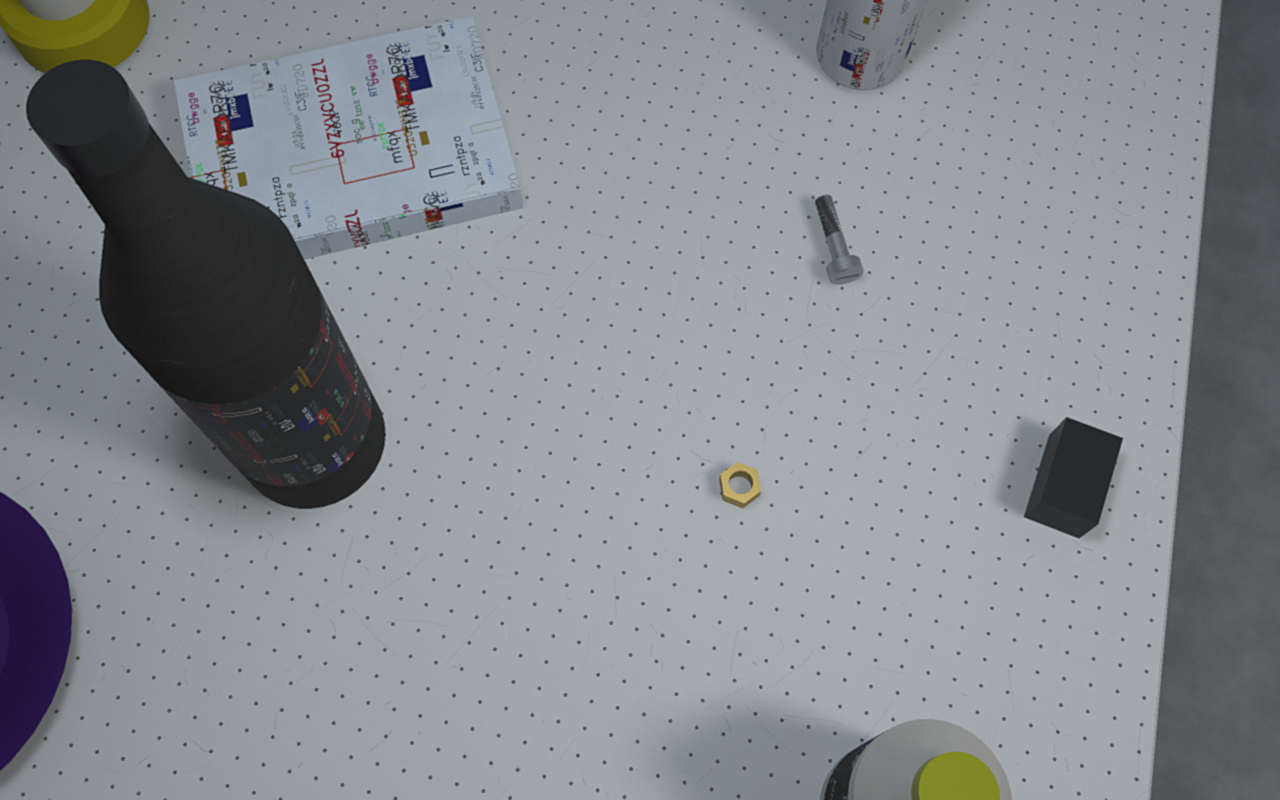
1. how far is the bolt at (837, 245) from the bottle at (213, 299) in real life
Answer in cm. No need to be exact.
Close to 35cm.
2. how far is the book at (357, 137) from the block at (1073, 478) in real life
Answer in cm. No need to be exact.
Close to 42cm.
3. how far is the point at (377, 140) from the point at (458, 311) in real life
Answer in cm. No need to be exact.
Close to 11cm.
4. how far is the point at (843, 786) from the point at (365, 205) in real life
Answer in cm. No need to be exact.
Close to 38cm.
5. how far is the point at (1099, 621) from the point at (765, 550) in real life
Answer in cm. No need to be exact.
Close to 17cm.
